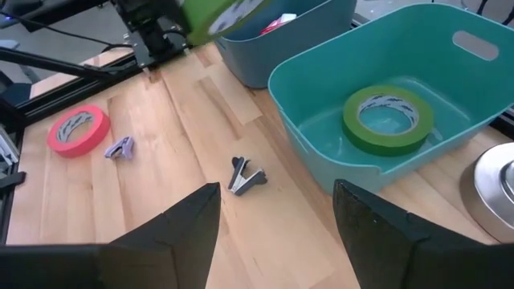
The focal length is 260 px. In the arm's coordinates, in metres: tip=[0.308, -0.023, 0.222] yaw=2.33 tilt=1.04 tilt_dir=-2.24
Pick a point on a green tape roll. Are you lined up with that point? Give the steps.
Green tape roll: pixel (379, 144)
Going straight down, the gripper lands at: (310, 288)
Offset right in the picture ≈ 0.114 m
Offset up in the picture ≈ 0.166 m
Picture right, in the arm's axes = (cos(yaw), sin(yaw)) = (cos(2.33), sin(2.33)) = (-0.688, 0.725)
Picture up, in the arm's axes = (-sin(yaw), cos(yaw)) = (-0.725, -0.688)
Move = offset right × picture right + offset up × picture up = 0.114 × (-0.688, 0.725) + 0.166 × (-0.725, -0.688) = (-0.199, -0.032) m
New position = tip + move = (0.308, -0.023) + (-0.199, -0.032) = (0.109, -0.055) m
Distance to move = √((-0.199)² + (-0.032)²) = 0.202 m
Lined up (within 0.02 m)? 0.202 ≥ 0.02, so no
